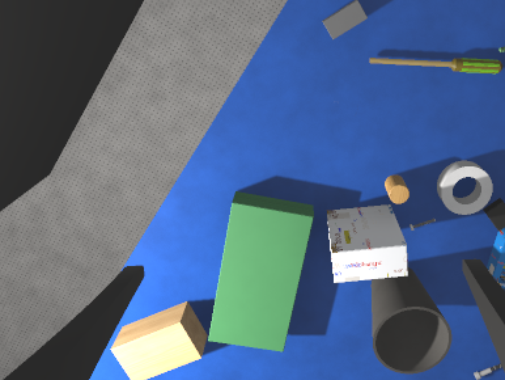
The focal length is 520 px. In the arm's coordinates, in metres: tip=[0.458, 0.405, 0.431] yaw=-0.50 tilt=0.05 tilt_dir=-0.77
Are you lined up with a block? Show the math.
Block: at (344, 19)
Going straight down, the gripper lands at: (301, 78)
Offset right in the image ≈ 0.044 m
Offset up in the image ≈ 0.059 m
Image right, in the arm's axes = (cos(yaw), sin(yaw)) = (cos(-0.50), sin(-0.50)) = (0.878, -0.479)
Image up, in the arm's axes = (-sin(yaw), cos(yaw)) = (0.479, 0.878)
Move = offset right · image right + offset up · image up = 0.044 · (0.878, -0.479) + 0.059 · (0.479, 0.878) = (0.067, 0.031) m
New position = tip + move = (0.458, 0.405) + (0.067, 0.031) = (0.525, 0.436) m
Distance to move = √(0.067² + 0.031²) = 0.074 m
Lined up (within 0.02 m)? 0.074 ≥ 0.02, so no
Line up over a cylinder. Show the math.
Cylinder: at (397, 189)
Going straight down, the gripper lands at: (301, 78)
Offset right in the image ≈ 0.096 m
Offset up in the image ≈ -0.114 m
Image right, in the arm's axes = (cos(yaw), sin(yaw)) = (cos(-0.50), sin(-0.50)) = (0.878, -0.479)
Image up, in the arm's axes = (-sin(yaw), cos(yaw)) = (0.479, 0.878)
Move = offset right · image right + offset up · image up = 0.096 · (0.878, -0.479) + (-0.114) · (0.479, 0.878) = (0.030, -0.146) m
New position = tip + move = (0.458, 0.405) + (0.030, -0.146) = (0.488, 0.259) m
Distance to move = √(0.030² + (-0.146)²) = 0.149 m
Lined up before the move (within 0.02 m)? 0.149 ≥ 0.02, so no
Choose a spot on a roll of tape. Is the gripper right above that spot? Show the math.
Roll of tape: at (474, 198)
Going straight down, the gripper lands at: (301, 78)
Offset right in the image ≈ 0.186 m
Offset up in the image ≈ -0.136 m
Image right, in the arm's axes = (cos(yaw), sin(yaw)) = (cos(-0.50), sin(-0.50)) = (0.878, -0.479)
Image up, in the arm's axes = (-sin(yaw), cos(yaw)) = (0.479, 0.878)
Move = offset right · image right + offset up · image up = 0.186 · (0.878, -0.479) + (-0.136) · (0.479, 0.878) = (0.098, -0.209) m
New position = tip + move = (0.458, 0.405) + (0.098, -0.209) = (0.556, 0.196) m
Distance to move = √(0.098² + (-0.209)²) = 0.231 m
Lined up (within 0.02 m)? 0.231 ≥ 0.02, so no
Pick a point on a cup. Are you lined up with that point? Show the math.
Cup: at (410, 329)
Going straight down, the gripper lands at: (301, 78)
Offset right in the image ≈ 0.112 m
Offset up in the image ≈ -0.276 m
Image right, in the arm's axes = (cos(yaw), sin(yaw)) = (cos(-0.50), sin(-0.50)) = (0.878, -0.479)
Image up, in the arm's axes = (-sin(yaw), cos(yaw)) = (0.479, 0.878)
Move = offset right · image right + offset up · image up = 0.112 · (0.878, -0.479) + (-0.276) · (0.479, 0.878) = (-0.034, -0.296) m
New position = tip + move = (0.458, 0.405) + (-0.034, -0.296) = (0.424, 0.109) m
Distance to move = √((-0.034)² + (-0.296)²) = 0.298 m
Lined up (within 0.02 m)? 0.298 ≥ 0.02, so no
